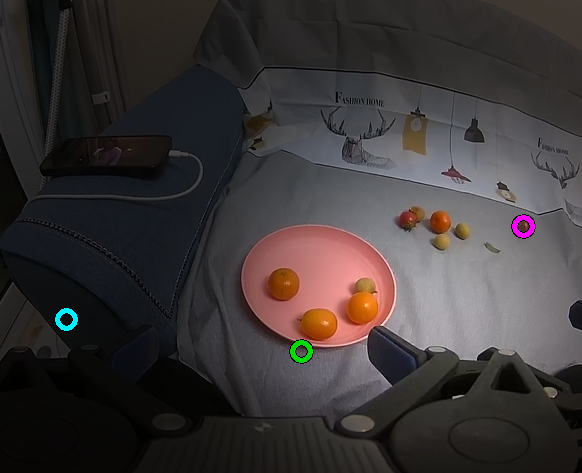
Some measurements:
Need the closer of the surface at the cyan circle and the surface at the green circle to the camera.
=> The surface at the cyan circle.
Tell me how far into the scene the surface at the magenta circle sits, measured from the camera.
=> 546mm.
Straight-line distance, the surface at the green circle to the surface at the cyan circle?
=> 267mm.
